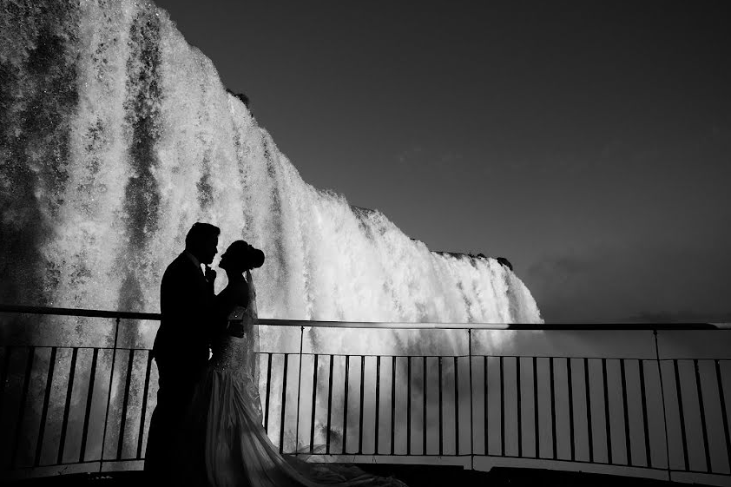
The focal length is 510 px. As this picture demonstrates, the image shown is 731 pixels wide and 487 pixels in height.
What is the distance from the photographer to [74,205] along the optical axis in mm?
9067

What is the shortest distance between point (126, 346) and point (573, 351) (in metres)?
37.5

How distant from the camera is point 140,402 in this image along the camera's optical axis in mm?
9560

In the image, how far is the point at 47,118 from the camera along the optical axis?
8.79m

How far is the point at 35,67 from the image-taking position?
8663mm

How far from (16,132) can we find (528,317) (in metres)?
28.8

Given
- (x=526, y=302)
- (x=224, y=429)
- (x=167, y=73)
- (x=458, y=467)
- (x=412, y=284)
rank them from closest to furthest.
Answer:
(x=224, y=429)
(x=458, y=467)
(x=167, y=73)
(x=412, y=284)
(x=526, y=302)

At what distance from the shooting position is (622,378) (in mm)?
4830

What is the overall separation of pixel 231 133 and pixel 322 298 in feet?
17.5

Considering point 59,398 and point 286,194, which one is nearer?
point 59,398

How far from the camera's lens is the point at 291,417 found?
12923 mm

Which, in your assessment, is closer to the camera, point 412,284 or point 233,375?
point 233,375

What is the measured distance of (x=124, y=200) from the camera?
982 cm

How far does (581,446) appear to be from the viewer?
2328 cm

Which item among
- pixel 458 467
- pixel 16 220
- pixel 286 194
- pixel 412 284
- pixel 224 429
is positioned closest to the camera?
pixel 224 429

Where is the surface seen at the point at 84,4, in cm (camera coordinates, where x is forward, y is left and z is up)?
(941, 516, 438)

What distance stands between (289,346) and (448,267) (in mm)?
14120

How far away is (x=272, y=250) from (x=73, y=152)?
482 centimetres

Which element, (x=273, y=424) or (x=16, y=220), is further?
(x=273, y=424)

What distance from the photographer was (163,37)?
10797mm

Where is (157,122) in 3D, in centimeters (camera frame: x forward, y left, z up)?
(1057, 428, 248)

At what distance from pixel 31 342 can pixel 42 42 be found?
5086 mm

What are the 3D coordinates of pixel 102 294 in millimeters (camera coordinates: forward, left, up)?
(9154, 4693, -916)
